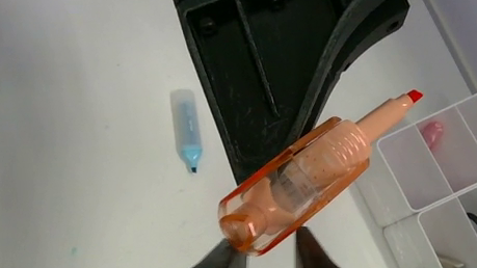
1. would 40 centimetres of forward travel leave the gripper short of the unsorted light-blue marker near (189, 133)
no
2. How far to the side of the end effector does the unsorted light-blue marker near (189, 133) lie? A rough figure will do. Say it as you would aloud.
left: ten centimetres
